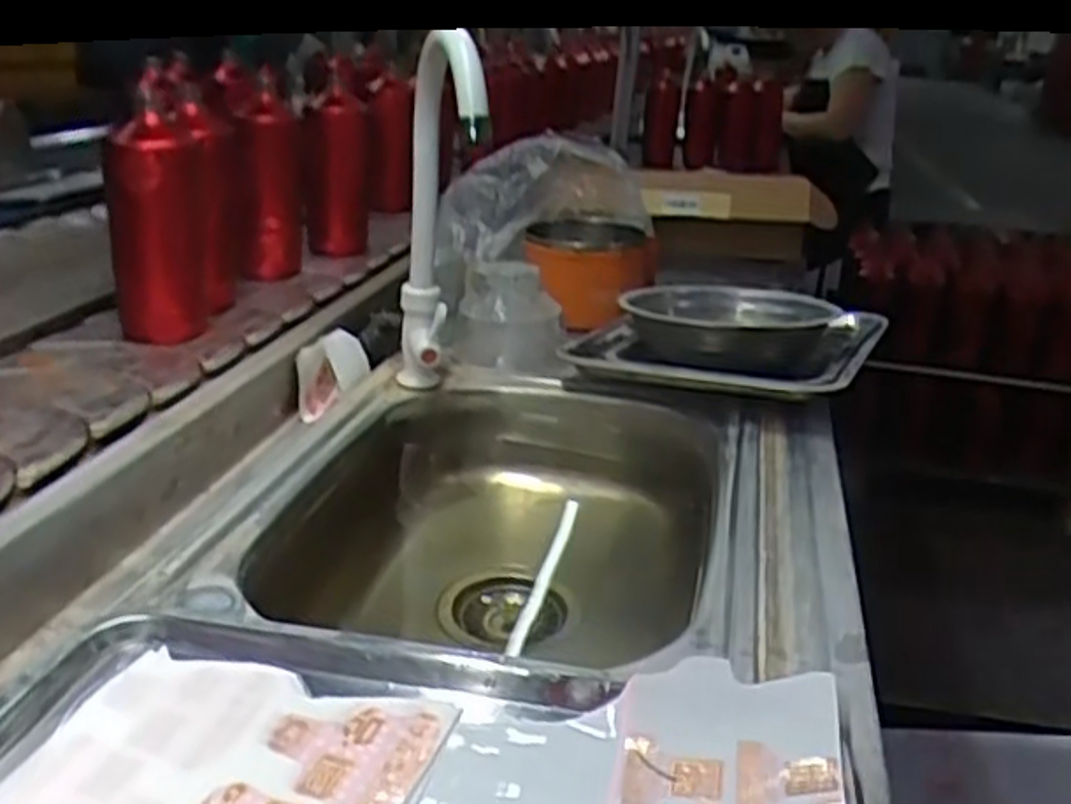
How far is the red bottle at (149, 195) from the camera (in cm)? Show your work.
Edge pixels: (144, 76), (162, 345)
True size ≈ 23.7 cm
Size in pixels = √((162 − 144)² + (345 − 76)²) = 270 px
Focal length ≈ 1010 px
Distance from the camera = focal length × true size ÷ size in pixels = 1010 × 23.7 ÷ 270 = 88.7 cm
